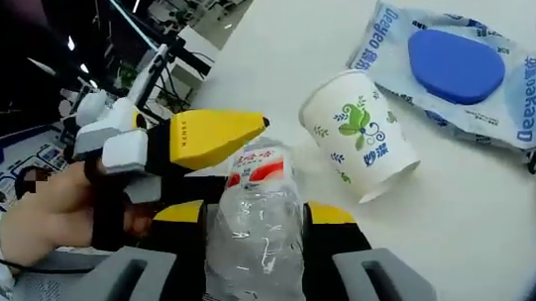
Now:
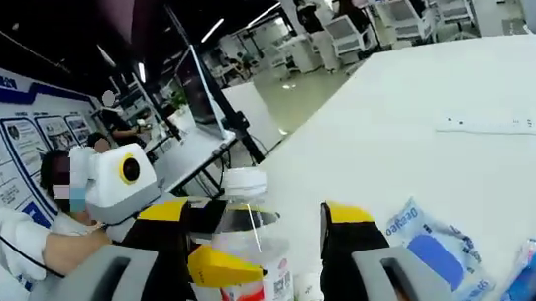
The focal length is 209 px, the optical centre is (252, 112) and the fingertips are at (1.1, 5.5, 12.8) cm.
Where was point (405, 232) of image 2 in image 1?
[394, 37]
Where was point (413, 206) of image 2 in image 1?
[387, 7]
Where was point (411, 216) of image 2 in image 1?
[391, 18]
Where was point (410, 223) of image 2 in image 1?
[394, 26]
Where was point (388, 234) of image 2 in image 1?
[375, 47]
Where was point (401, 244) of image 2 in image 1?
[395, 53]
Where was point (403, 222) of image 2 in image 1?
[385, 26]
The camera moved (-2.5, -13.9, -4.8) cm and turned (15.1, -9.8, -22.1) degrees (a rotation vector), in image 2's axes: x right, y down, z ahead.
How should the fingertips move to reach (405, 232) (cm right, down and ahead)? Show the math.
Match in image 1: (394, 37)
Lens distortion: too large to triangulate
Depth ≈ 19.8 cm
Right of the camera ≈ 21.6 cm
Down from the camera ≈ 16.9 cm
Offset = (right, down, depth) - fingertips = (21.6, 16.9, 19.8) - (1.1, 5.5, 12.8) = (20.5, 11.4, 7.0) cm
Between the fingers? no
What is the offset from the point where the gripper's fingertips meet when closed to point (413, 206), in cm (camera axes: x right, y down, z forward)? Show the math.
Match in image 1: (387, 7)
Lens distortion: too large to triangulate
Depth ≈ 21.2 cm
Right of the camera ≈ 23.3 cm
Down from the camera ≈ 13.7 cm
Offset = (right, down, depth) - fingertips = (23.3, 13.7, 21.2) - (1.1, 5.5, 12.8) = (22.2, 8.2, 8.4) cm
Between the fingers? no
